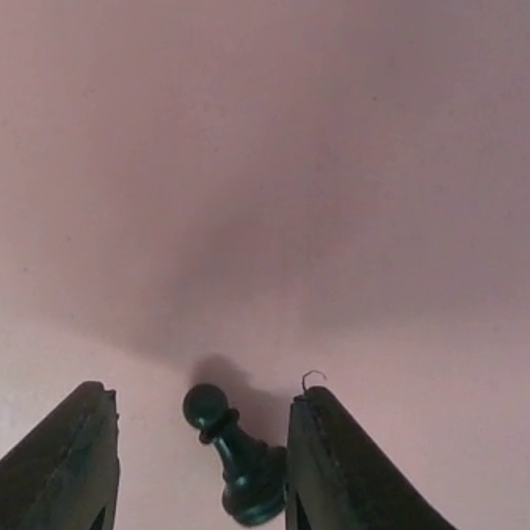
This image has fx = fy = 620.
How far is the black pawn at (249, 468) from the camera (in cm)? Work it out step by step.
Physical size ≈ 2.4 cm
Endpoints: (214, 386), (271, 518)
Size in pixels = √((271 - 214)² + (518 - 386)²) = 144 px
Depth = focal length × physical size / size in pixels = 620 × 2.4 / 144 = 10.3 cm
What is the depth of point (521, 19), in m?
0.102
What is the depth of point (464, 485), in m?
0.125
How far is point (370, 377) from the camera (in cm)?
11.7
